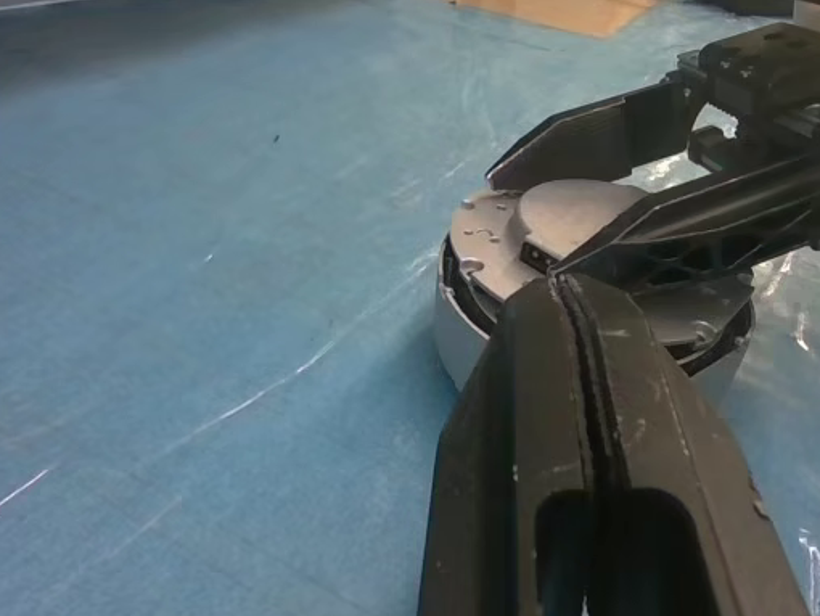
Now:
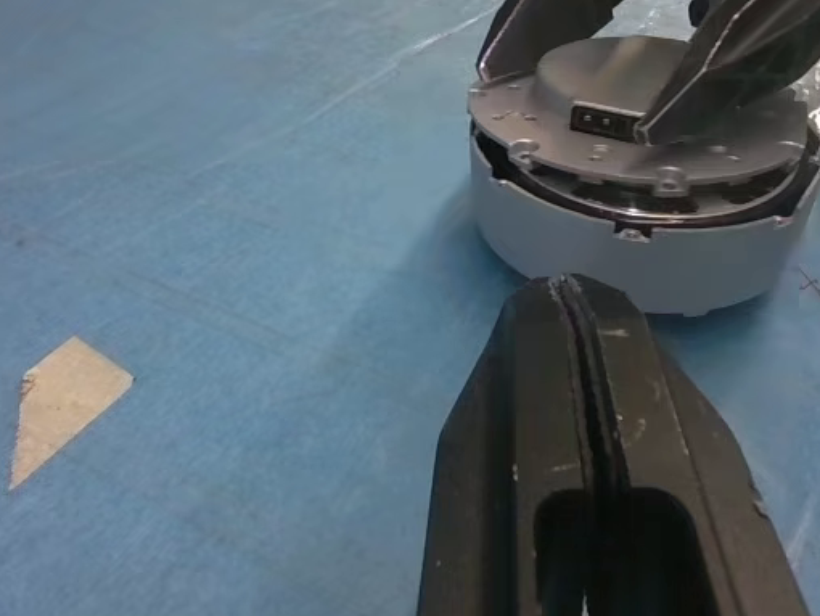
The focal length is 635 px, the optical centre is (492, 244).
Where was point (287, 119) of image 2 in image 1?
[280, 358]
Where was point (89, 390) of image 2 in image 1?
out of view
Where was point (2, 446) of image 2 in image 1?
out of view
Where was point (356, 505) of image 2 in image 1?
out of view
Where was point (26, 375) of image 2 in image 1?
out of view
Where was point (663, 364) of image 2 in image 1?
on the gripper
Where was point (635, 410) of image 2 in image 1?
on the gripper
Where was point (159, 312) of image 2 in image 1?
out of view
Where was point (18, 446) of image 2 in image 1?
out of view
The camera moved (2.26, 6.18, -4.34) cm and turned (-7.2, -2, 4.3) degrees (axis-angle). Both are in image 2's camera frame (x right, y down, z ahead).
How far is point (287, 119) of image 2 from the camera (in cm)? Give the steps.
Match in image 1: (280, 358)
Lens distortion: small
With the camera's turn undone = (280, 358) rotated by (7.2, 2, -4.3) degrees = (313, 291)
Disparity in y = 291 - 119 = 172 px
Pixels from centre = 291 - 244 = 47 px
Depth = (focal length * move down - pixels from centre * move ahead) / disparity = (635 * 6.18 - 47 * (-4.34)) / 172 = (3924.3 - (-203.98)) / 172 = 4128.28 / 172 = 24.0 cm
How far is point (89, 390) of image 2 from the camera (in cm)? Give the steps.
Match in image 1: out of view, so can't triangulate
Depth ~ 14.4 cm
